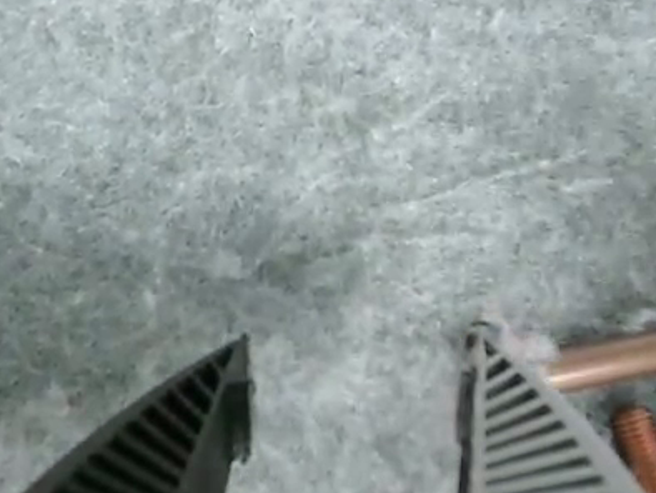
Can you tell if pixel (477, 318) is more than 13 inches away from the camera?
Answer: no
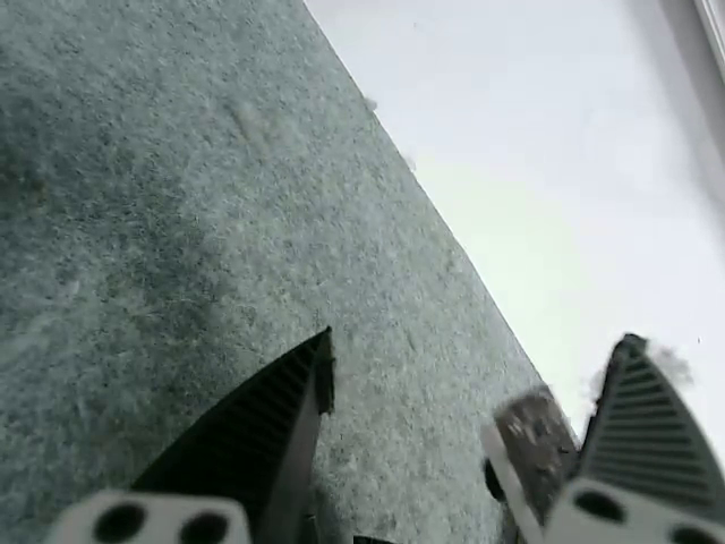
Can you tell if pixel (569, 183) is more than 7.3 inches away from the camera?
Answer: yes
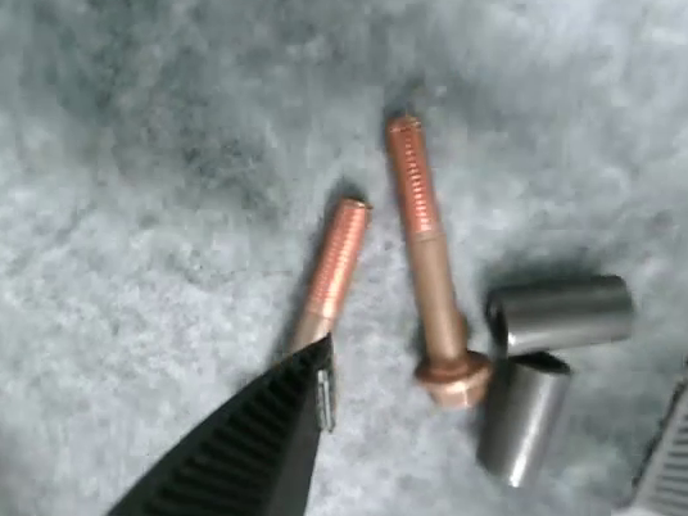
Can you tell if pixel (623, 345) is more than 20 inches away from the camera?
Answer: no
